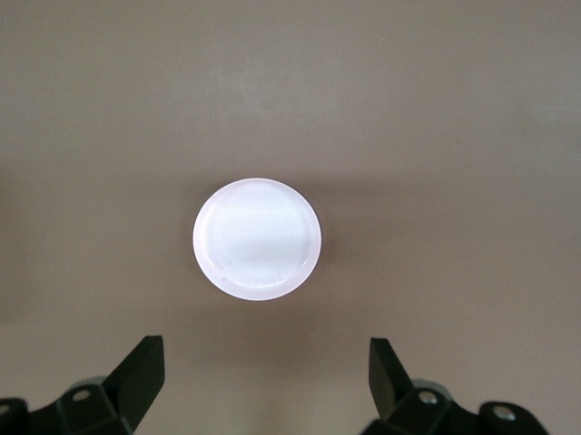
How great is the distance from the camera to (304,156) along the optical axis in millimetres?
502

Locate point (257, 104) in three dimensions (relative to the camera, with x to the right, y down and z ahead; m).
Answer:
(-0.049, -0.158, 0.484)

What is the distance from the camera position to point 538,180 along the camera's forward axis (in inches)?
20.63

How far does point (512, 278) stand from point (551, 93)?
282mm

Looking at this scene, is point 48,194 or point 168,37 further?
point 48,194

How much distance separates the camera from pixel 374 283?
21.73 inches

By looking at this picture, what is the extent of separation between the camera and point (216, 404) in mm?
591

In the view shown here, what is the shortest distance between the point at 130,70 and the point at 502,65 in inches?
20.07

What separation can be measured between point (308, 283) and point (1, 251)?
0.460 meters

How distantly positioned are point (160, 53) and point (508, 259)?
597mm

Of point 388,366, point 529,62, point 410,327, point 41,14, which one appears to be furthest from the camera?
point 410,327

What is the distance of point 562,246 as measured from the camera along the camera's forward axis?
0.550 metres

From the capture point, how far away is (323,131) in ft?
1.626

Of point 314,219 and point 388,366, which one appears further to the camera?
point 314,219

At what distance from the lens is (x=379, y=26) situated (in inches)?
18.36

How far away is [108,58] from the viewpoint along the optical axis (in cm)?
46.2

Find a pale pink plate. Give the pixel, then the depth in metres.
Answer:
(258, 239), 0.527 metres

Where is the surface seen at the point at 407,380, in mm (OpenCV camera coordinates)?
(38, 54, 116)
